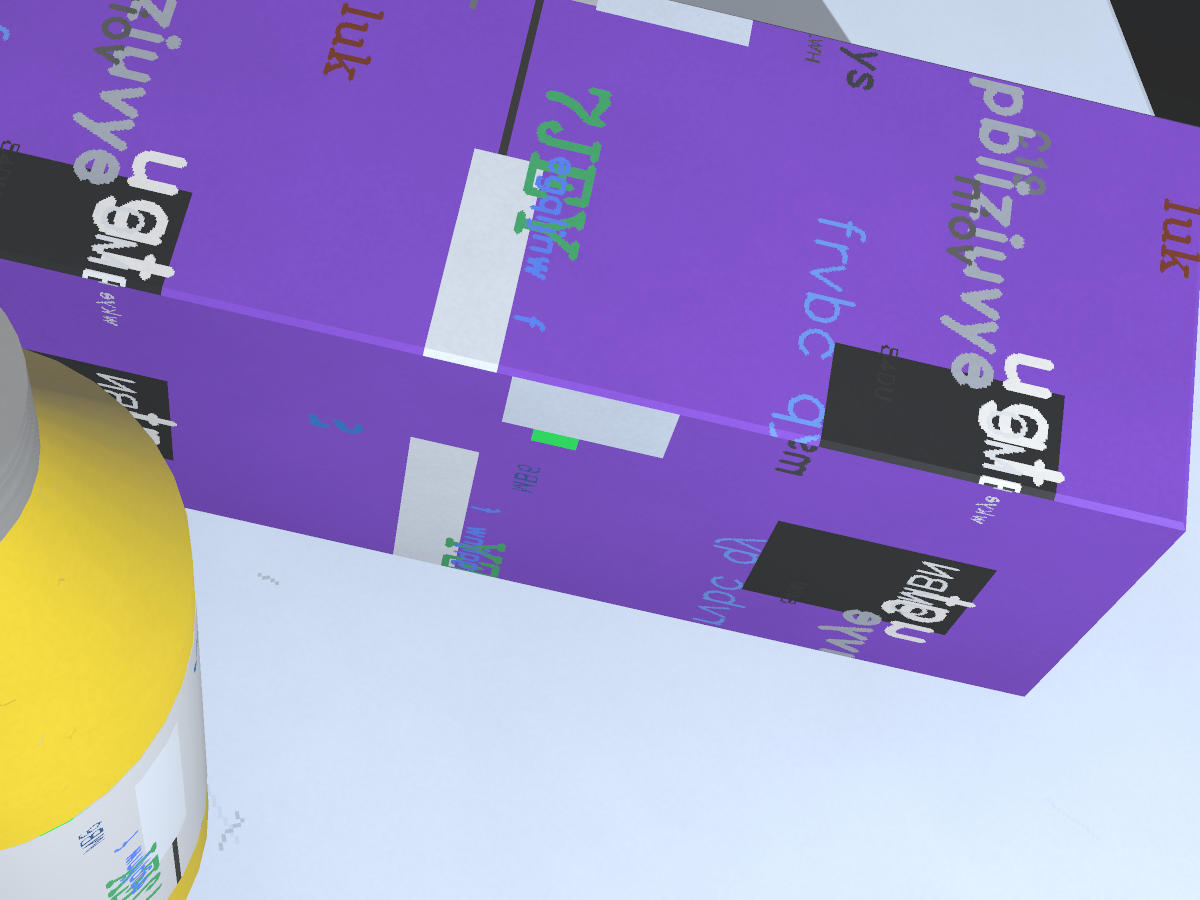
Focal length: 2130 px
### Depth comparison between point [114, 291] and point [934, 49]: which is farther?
Point [934, 49]

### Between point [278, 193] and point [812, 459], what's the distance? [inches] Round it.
~3 inches

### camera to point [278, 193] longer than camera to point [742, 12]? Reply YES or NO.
NO

